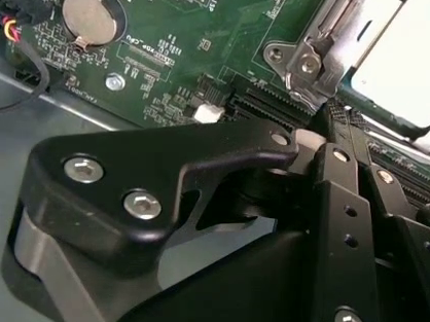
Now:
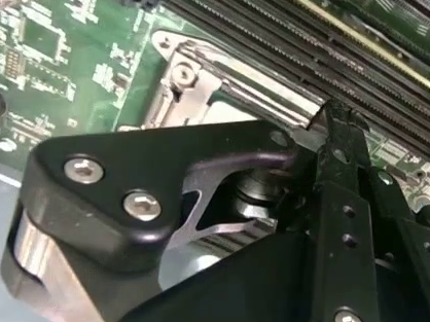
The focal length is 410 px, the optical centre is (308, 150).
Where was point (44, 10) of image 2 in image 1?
out of view
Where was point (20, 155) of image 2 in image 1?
[126, 97]
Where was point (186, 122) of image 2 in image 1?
[365, 28]
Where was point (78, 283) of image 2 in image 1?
on the gripper
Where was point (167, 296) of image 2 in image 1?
on the gripper
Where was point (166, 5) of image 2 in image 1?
out of view
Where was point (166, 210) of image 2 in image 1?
on the gripper
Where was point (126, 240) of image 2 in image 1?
on the gripper
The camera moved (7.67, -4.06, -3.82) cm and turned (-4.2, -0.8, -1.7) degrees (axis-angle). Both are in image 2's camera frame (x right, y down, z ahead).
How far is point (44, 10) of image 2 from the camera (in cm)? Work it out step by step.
Match in image 1: out of view, so can't triangulate
Depth by eye ≈ 15.9 cm
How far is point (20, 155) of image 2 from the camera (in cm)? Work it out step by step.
Match in image 1: (126, 97)
Lens distortion: too large to triangulate
Depth by eye ≈ 21.2 cm
